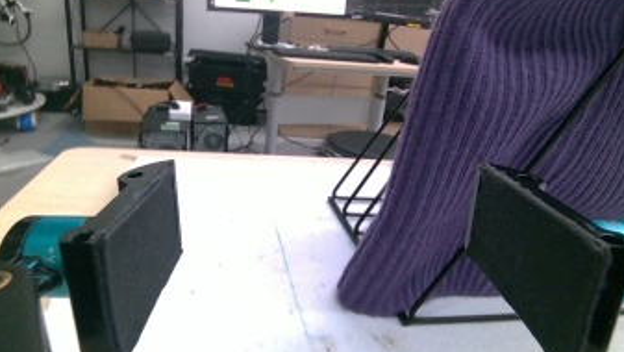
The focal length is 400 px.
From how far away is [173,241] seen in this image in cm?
9.3

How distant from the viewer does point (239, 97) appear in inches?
113.26

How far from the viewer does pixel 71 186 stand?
37.8 cm

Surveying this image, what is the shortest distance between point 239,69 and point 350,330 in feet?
9.05

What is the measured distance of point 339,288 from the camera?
0.817 feet

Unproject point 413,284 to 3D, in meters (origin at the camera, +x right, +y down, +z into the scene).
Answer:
(0.058, 0.062, 0.236)

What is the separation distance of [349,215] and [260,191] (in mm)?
90

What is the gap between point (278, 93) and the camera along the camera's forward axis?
6.152ft

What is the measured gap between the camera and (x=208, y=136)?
1.71 meters

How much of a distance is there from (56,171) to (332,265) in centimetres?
31.5

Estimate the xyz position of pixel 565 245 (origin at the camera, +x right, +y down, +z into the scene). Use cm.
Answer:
(4.5, 1.2, 7.5)

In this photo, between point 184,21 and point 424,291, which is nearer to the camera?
point 424,291

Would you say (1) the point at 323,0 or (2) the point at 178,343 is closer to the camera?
(2) the point at 178,343

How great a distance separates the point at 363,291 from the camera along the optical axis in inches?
9.26

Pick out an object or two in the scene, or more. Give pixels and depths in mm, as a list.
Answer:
- hat (530,121): 195 mm

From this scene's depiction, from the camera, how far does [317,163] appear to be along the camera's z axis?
1.548 ft

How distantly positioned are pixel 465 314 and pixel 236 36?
10.196 ft

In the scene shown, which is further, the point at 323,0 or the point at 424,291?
the point at 323,0
